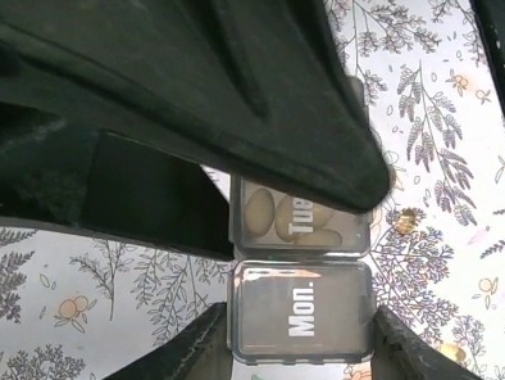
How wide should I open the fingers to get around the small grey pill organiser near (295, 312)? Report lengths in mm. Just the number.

27

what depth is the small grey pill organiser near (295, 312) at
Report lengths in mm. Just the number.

134

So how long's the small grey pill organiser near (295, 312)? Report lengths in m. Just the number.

0.039

